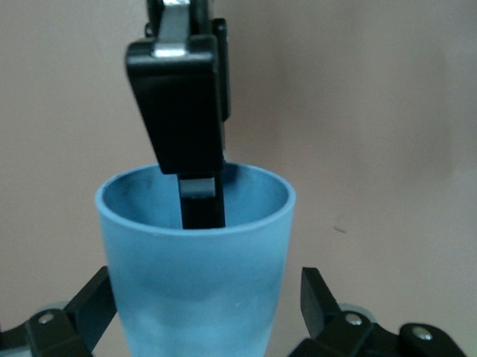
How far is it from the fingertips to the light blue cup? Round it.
6cm
